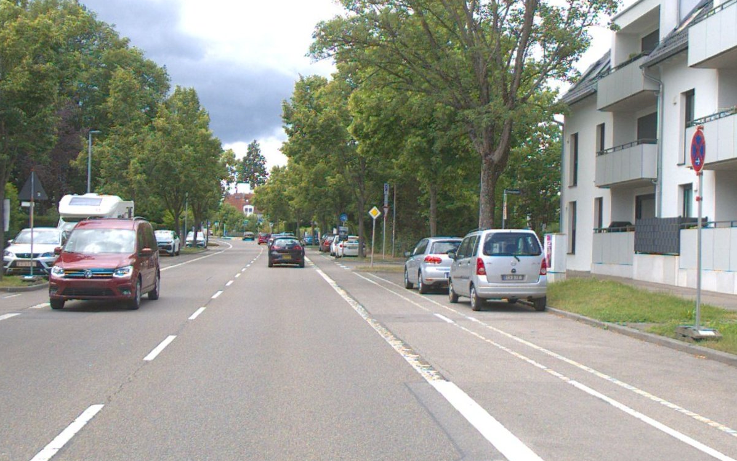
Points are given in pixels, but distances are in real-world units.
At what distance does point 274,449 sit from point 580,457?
7.15 feet

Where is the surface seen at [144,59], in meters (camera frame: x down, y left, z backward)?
(-10.27, 14.17, -62.45)

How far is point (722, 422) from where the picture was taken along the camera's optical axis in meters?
8.54

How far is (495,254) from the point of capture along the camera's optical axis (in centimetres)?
2099

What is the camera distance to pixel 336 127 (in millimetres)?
54800

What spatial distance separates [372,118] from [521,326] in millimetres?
24845

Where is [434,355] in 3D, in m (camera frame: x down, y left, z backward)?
(1.55, -0.85, -12.93)

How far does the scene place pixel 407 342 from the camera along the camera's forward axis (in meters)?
14.7

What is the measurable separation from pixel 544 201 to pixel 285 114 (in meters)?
15.8

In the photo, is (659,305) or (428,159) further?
(428,159)

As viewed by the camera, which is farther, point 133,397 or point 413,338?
point 413,338

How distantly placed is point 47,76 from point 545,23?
14956mm

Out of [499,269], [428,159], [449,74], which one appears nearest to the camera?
[499,269]

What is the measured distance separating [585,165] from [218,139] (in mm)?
36376

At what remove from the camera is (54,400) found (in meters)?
9.18

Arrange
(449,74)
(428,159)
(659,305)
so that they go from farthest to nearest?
(428,159) → (449,74) → (659,305)

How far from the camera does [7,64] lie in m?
27.4

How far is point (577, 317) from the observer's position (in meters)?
19.1

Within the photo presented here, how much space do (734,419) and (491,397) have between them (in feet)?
7.21

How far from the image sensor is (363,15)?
31.5m

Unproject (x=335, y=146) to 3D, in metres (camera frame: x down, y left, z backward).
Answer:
(-4.73, 1.97, -59.26)

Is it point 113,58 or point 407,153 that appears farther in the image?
point 113,58

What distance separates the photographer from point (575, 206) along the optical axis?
145 feet
